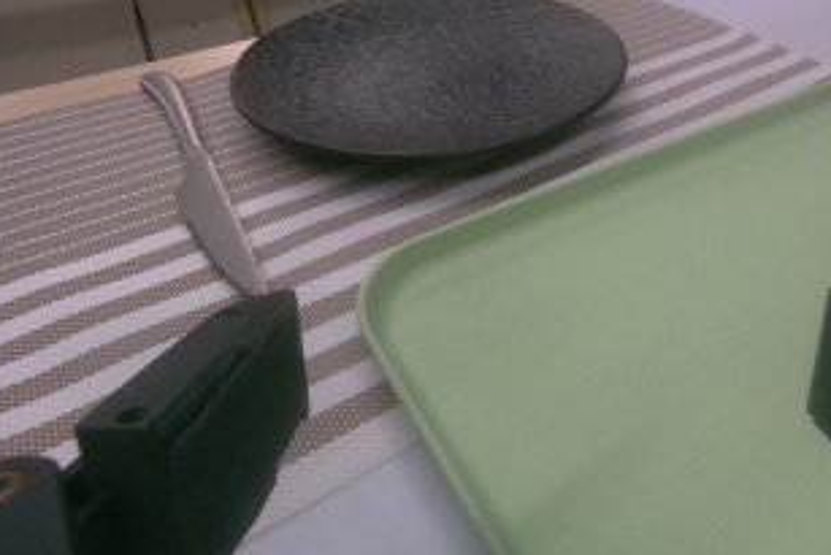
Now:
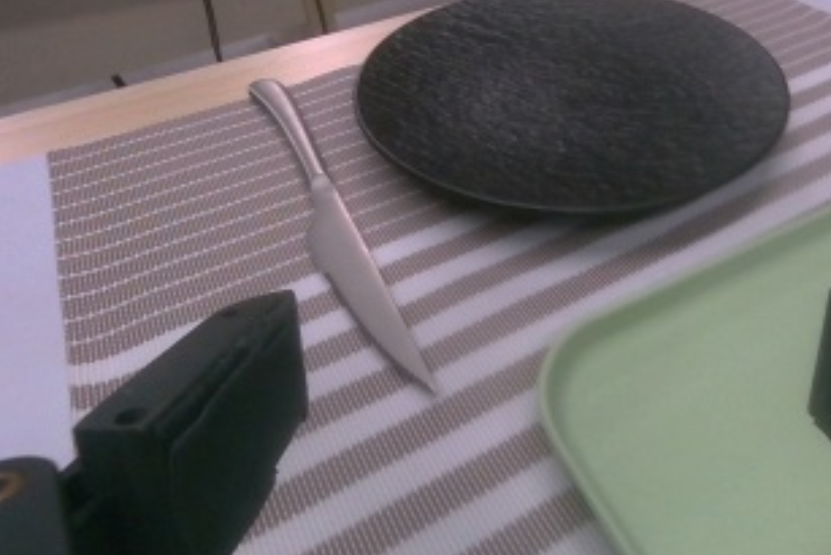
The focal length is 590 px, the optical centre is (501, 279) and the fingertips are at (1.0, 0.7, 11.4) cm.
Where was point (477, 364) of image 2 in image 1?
[317, 287]
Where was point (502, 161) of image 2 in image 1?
[364, 126]
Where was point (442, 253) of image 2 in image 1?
[302, 205]
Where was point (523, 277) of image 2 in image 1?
[373, 220]
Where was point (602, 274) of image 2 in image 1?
[446, 215]
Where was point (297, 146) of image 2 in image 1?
[178, 123]
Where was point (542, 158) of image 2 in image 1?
[403, 123]
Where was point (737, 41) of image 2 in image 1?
[589, 26]
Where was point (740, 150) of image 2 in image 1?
[578, 107]
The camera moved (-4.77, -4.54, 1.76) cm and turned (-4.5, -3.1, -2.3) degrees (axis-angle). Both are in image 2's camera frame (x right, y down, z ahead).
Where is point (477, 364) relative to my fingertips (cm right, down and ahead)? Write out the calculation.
Same point in image 1: (317, 287)
Lens distortion: small
Without the rotation = (317, 287) rotated by (4.5, 3.1, 2.3) degrees = (352, 234)
Shift in y = 234 - 364 = -130 px
Pixels from centre = 234 - 279 = -45 px
Depth = (focal length · move down - pixels from centre · move ahead) / shift = (590 · (-4.54) - (-45) · 1.76) / (-130) = (-2678.6 - (-79.2)) / (-130) = -2599.4 / (-130) = 20.0 cm
Right of the camera = (x - centre x) · depth / focal length = (477 - 501) · 20.0 / 590 = -0.8 cm
Down from the camera = (y - centre y) · depth / focal length = (364 - 279) · 20.0 / 590 = 2.9 cm
Offset = (right, down, depth) - fingertips = (-0.8, 2.9, 20.0) - (1.0, 0.7, 11.4) = (-1.8, 2.2, 8.6) cm
Between the fingers? no
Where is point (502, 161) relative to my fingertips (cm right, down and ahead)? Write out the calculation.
Same point in image 1: (364, 126)
Lens distortion: small
Without the rotation = (364, 126) rotated by (4.5, 3.1, 2.3) degrees = (402, 73)
Shift in x = 402 - 502 = -100 px
Pixels from centre = 402 - 501 = -99 px
Depth = (focal length · move right - pixels from centre · move ahead) / shift = (590 · (-4.77) - (-99) · 1.76) / (-100) = (-2814.3 - (-174.24)) / (-100) = -2640.06 / (-100) = 26.4 cm
Right of the camera = (x - centre x) · depth / focal length = (502 - 501) · 26.4 / 590 = 0.0 cm
Down from the camera = (y - centre y) · depth / focal length = (161 - 279) · 26.4 / 590 = -5.3 cm
Offset = (right, down, depth) - fingertips = (0.0, -5.3, 26.4) - (1.0, 0.7, 11.4) = (-1.0, -6.0, 15.0) cm
Between the fingers? no
